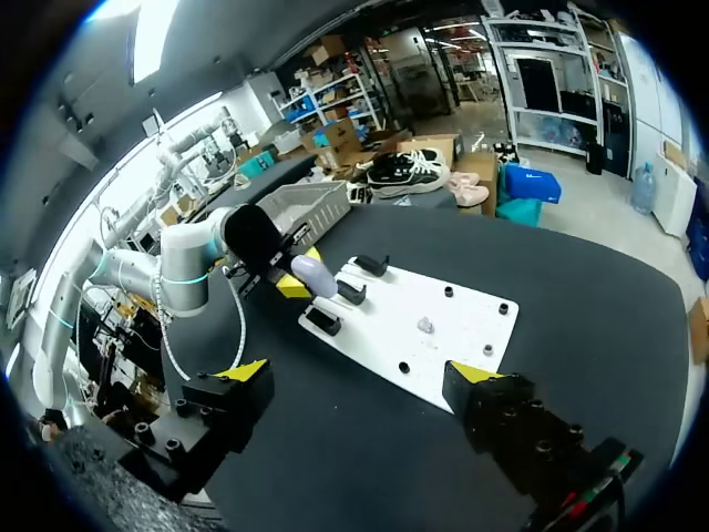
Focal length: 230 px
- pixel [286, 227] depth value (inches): 26.5
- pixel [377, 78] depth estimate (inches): 91.9
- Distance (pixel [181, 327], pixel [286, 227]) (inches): 17.8
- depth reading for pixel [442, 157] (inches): 30.3
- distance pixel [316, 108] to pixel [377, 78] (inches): 57.5
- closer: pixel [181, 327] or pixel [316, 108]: pixel [181, 327]
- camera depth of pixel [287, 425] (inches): 10.3
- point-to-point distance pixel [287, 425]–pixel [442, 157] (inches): 36.6
